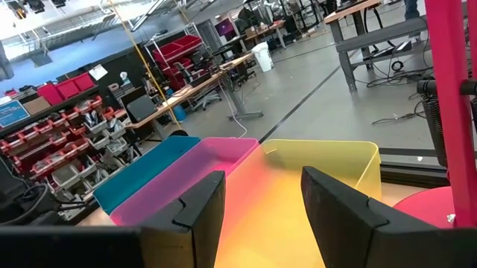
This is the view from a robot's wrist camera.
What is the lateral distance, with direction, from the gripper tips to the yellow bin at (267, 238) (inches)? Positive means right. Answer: +1.0
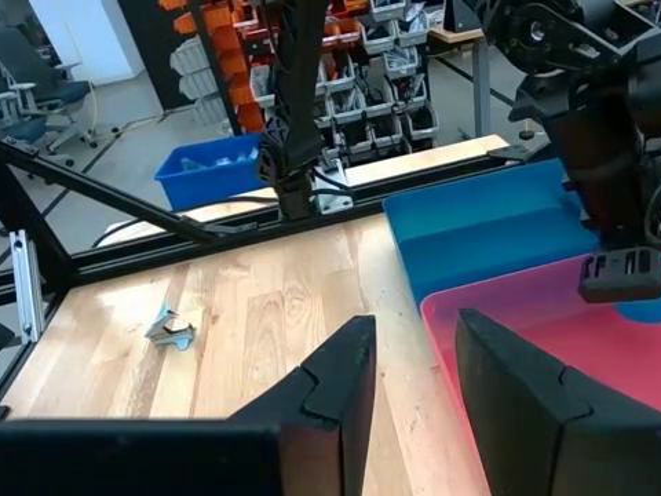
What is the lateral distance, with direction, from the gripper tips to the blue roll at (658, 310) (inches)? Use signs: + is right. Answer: +9.5
